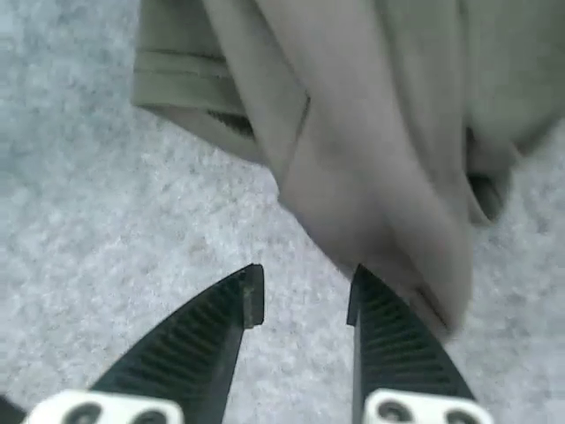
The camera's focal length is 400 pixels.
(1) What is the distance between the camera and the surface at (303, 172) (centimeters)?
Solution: 14.7 centimeters.
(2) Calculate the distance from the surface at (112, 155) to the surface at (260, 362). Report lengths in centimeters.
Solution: 12.5 centimeters.
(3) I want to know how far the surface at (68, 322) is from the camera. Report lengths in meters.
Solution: 0.192 meters.
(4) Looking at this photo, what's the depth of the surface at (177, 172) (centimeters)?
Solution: 16.4 centimeters.
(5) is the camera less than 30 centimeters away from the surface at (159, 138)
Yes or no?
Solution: Yes.
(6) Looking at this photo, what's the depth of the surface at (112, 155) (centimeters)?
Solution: 16.0 centimeters.
